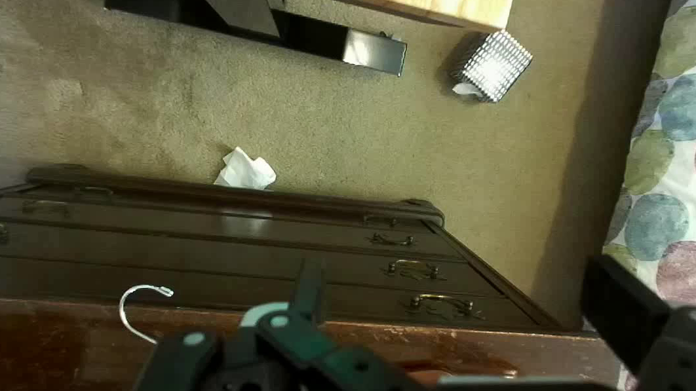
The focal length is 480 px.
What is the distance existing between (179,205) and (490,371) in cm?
69.1

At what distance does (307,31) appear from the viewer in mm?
1123

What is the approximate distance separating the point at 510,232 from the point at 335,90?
59.8 centimetres

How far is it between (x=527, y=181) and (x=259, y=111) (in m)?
0.719

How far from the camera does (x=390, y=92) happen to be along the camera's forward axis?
1.198 meters

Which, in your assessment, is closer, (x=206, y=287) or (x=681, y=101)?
(x=206, y=287)

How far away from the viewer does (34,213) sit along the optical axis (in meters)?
0.762

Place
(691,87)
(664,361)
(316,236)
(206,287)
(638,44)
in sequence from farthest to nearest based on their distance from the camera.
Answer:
1. (638,44)
2. (691,87)
3. (316,236)
4. (206,287)
5. (664,361)

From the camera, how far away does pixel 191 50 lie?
3.729ft

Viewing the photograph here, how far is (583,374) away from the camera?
1.556 ft

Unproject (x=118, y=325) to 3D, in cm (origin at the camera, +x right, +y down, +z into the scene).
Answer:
(-19.9, 11.4, 42.2)

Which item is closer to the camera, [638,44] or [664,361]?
[664,361]

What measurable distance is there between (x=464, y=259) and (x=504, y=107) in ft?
1.955

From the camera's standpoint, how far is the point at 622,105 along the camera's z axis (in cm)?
126.1

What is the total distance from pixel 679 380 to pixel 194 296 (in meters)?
0.447

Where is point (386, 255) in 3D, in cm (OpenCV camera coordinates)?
(6.1, 9.4, 75.0)

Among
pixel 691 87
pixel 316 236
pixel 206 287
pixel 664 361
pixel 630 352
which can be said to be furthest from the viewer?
pixel 691 87

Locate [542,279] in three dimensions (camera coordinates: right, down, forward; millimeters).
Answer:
(544, 235, 1319)

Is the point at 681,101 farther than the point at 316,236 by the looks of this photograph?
Yes

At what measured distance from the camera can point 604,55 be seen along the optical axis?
4.058 ft

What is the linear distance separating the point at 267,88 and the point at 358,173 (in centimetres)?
30.2

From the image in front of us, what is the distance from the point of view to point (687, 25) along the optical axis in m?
1.125

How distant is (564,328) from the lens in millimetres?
491
